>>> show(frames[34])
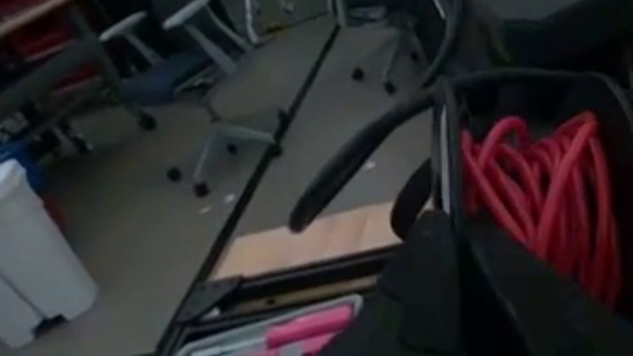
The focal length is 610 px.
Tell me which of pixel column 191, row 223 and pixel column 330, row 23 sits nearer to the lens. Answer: pixel column 191, row 223
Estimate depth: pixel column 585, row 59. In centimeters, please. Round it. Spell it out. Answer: twenty-two centimetres
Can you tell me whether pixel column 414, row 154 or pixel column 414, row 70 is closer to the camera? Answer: pixel column 414, row 154
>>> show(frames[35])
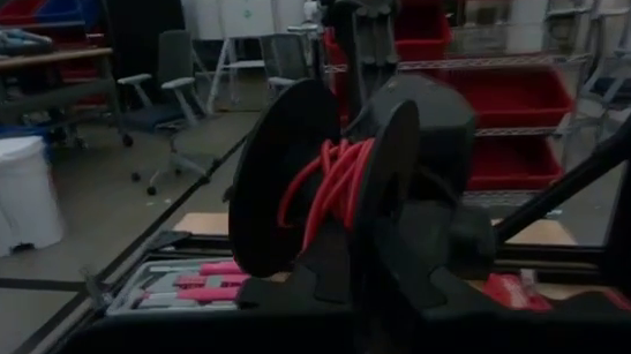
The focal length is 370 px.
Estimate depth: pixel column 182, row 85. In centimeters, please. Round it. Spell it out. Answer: two hundred seventy-two centimetres
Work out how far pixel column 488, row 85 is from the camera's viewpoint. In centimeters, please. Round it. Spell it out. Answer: one hundred eighty-seven centimetres
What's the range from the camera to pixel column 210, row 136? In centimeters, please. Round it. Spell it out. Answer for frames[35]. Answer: four hundred eight centimetres
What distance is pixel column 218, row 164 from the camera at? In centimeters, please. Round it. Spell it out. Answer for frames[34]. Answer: three hundred twenty-nine centimetres
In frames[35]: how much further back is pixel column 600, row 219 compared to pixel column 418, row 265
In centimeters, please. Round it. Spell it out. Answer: one hundred eighty-eight centimetres
